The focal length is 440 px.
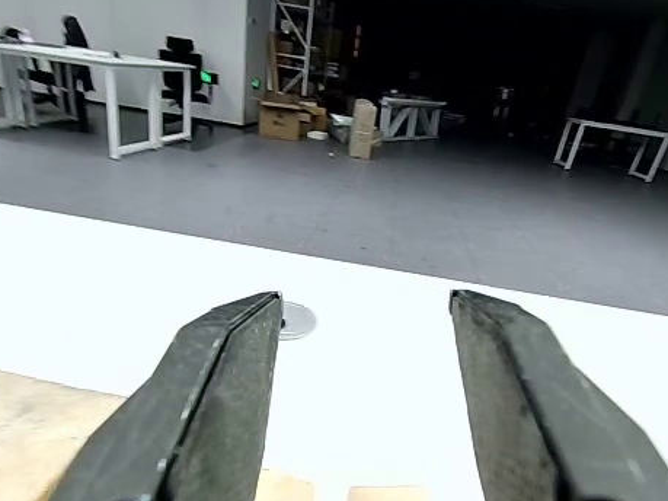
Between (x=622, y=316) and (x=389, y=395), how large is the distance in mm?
287

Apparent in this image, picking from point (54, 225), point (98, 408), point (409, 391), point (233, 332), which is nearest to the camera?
point (233, 332)

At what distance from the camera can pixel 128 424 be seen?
58 mm

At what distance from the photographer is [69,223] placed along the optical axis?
478mm

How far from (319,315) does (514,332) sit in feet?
0.988

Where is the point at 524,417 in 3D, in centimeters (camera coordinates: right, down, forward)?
(2.6, 2.3, 5.8)

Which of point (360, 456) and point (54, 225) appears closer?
point (360, 456)

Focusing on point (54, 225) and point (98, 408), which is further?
point (54, 225)

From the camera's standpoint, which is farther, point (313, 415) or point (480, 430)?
point (313, 415)

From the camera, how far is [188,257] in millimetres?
439

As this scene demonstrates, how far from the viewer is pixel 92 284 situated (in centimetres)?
37.2

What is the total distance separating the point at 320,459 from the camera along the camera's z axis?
0.751 ft

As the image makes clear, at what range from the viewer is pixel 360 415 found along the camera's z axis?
0.859 ft

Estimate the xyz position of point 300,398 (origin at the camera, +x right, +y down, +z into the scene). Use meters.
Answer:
(-0.021, 0.092, 0.271)

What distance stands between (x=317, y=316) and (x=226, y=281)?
95mm

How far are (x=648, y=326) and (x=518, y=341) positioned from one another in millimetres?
439

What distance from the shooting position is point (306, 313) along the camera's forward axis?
365 millimetres

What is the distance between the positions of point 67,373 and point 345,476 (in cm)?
17.8

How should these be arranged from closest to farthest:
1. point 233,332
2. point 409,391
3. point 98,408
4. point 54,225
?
point 233,332, point 98,408, point 409,391, point 54,225

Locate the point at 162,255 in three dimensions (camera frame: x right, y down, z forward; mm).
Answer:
(-161, 6, 434)

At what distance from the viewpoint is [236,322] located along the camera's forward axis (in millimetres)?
77

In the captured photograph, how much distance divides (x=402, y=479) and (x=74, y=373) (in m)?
0.202

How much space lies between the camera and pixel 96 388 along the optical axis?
26.5cm
